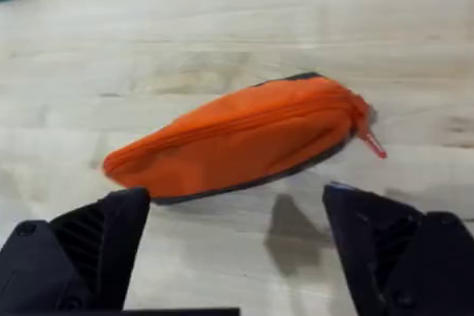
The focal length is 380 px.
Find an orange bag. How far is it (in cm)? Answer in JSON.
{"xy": [277, 125], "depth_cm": 29.7}
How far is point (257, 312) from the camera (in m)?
0.363
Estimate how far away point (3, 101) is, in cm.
51.3
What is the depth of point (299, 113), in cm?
29.7
